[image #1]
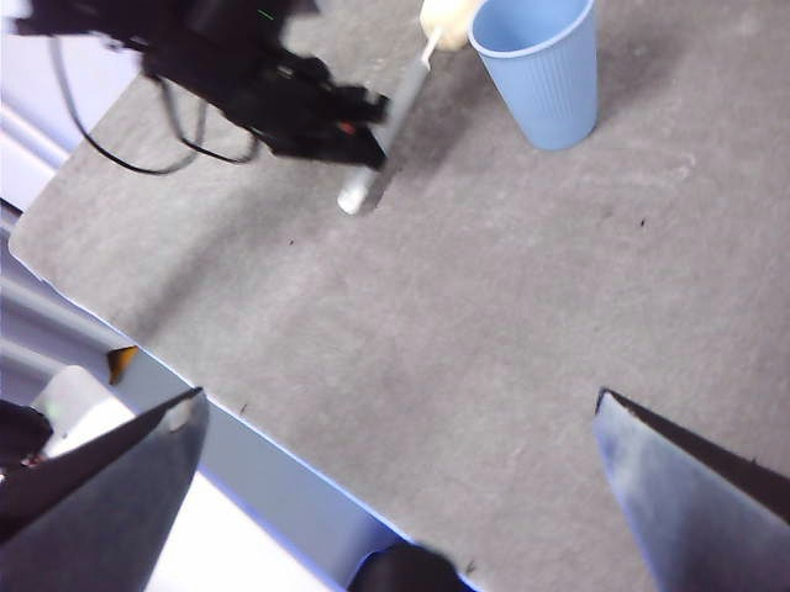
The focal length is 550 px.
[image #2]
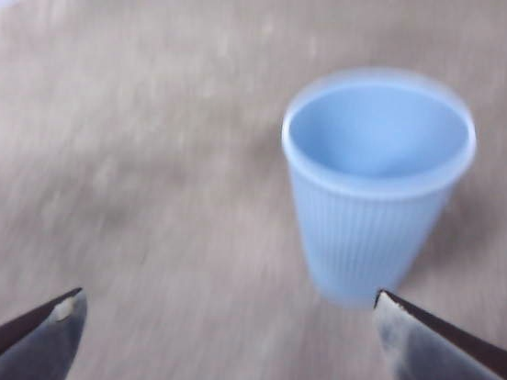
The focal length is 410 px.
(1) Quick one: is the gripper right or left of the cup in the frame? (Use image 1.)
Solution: left
